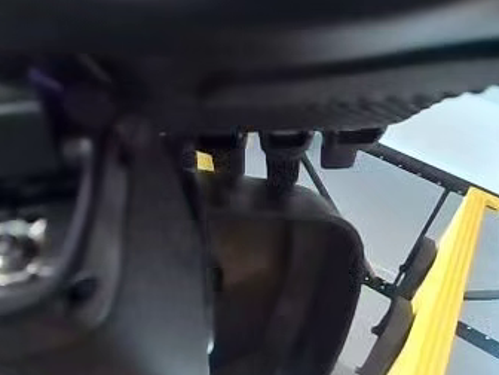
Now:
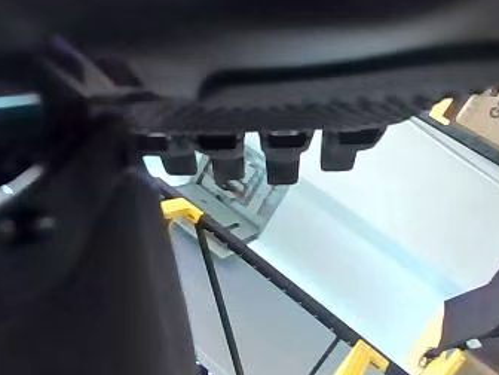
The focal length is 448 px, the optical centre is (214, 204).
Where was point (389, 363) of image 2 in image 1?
out of view
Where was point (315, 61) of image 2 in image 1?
on the gripper
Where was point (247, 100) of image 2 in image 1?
on the gripper
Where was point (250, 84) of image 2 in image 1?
on the gripper
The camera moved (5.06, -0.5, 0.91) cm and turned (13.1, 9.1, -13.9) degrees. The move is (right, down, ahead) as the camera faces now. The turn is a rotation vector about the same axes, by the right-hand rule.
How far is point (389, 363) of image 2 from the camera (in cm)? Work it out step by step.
Match in image 1: out of view, so can't triangulate
Depth by eye ≈ 122.6 cm
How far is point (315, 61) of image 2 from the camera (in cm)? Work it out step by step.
Match in image 1: it moves with the camera, so can't triangulate
Depth by eye ≈ 5.8 cm
